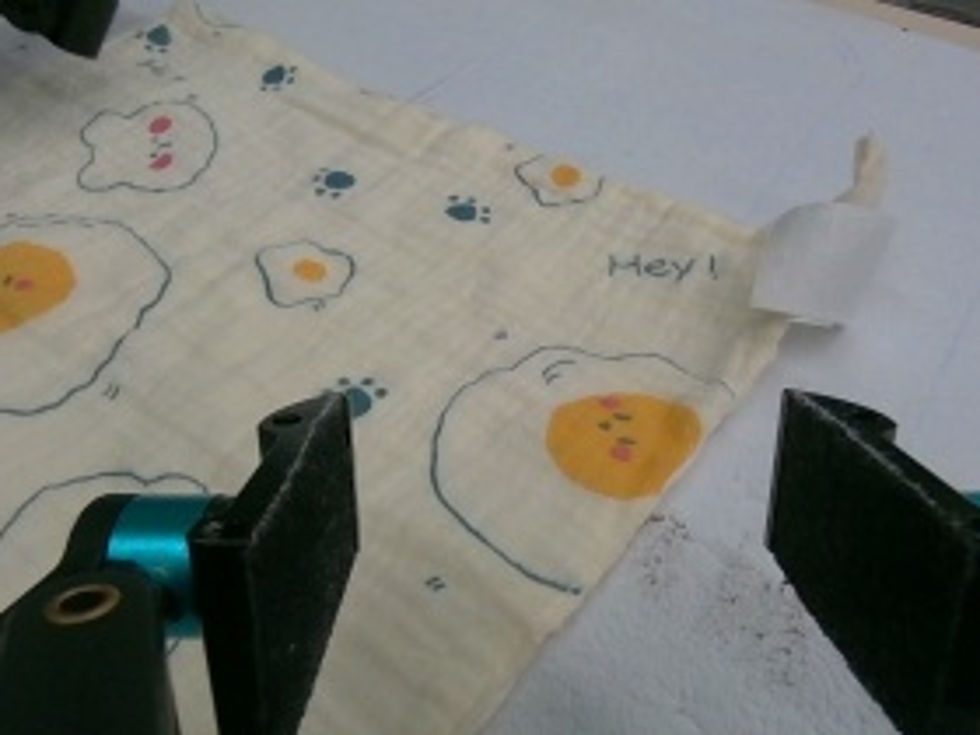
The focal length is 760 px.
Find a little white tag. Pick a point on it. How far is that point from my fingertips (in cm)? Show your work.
Where the fingertips would meet: at (545, 477), depth ≈ 11.2 cm
Little white tag: at (820, 260), depth ≈ 21.4 cm
Forward = object depth - fingertip depth = 21.4 - 11.2 = 10.2 cm
Right of the fingertips ≈ 8.6 cm
Down from the fingertips ≈ -5.4 cm
Distance = sqrt(forward^2 + right^2 + down^2) = sqrt(10.2^2 + 8.6^2 + (-5.4)^2) = 14.4 cm
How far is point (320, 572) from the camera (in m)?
0.089
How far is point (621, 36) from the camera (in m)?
0.329
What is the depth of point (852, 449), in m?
0.085
